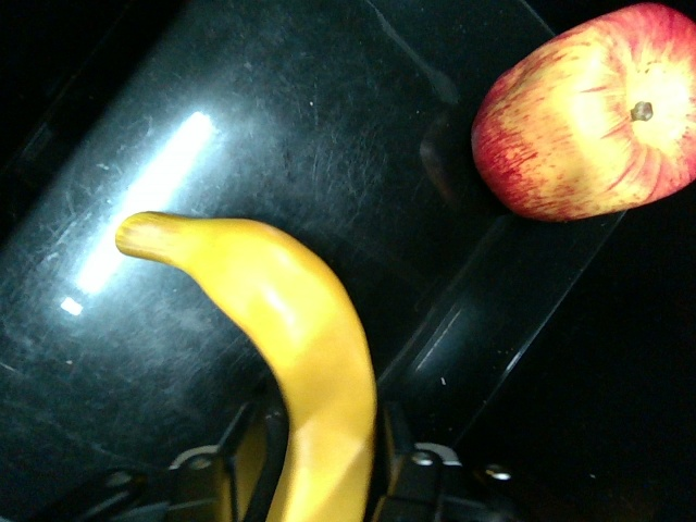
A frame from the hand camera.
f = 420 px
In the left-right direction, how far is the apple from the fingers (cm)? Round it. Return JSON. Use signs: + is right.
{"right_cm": 8}
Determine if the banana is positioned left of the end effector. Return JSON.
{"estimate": true}
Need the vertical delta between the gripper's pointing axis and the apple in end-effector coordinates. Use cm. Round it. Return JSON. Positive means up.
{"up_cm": 11}
